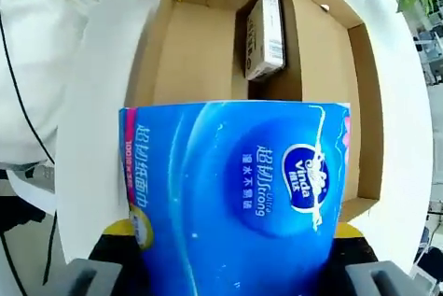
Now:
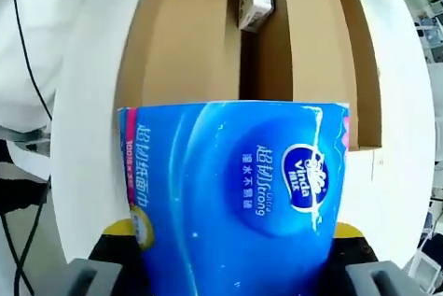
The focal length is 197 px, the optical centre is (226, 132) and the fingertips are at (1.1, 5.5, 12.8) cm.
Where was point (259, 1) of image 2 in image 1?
[270, 55]
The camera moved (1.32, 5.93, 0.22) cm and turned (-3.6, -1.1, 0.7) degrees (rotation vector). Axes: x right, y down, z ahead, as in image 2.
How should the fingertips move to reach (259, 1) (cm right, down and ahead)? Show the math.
Same point in image 1: (270, 55)
Lens distortion: too large to triangulate
Estimated depth ≈ 20.4 cm
Right of the camera ≈ 4.2 cm
Down from the camera ≈ -16.3 cm
Offset = (right, down, depth) - fingertips = (4.2, -16.3, 20.4) - (1.1, 5.5, 12.8) = (3.1, -21.8, 7.6) cm
If I closed now, would that point be between the fingertips? no
